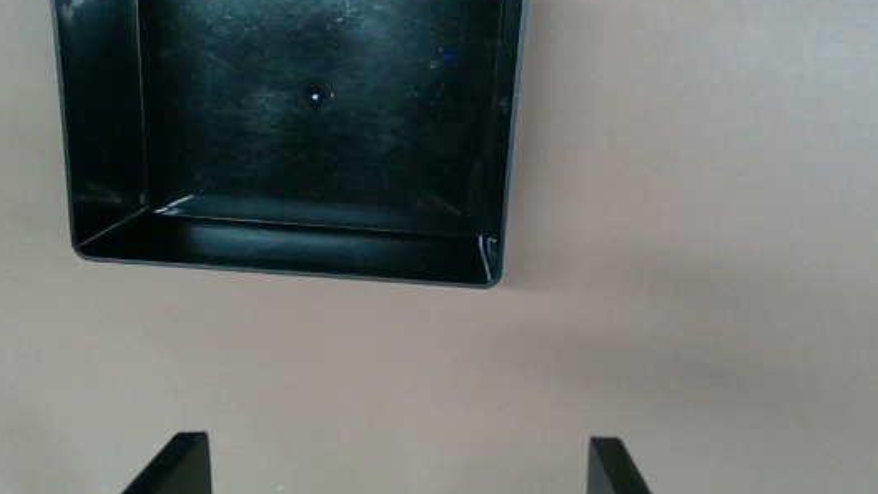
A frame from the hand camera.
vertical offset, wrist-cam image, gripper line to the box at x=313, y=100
Up by 11.4 cm.
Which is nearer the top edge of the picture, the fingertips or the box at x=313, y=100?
The box at x=313, y=100.
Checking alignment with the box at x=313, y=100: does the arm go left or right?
Left.
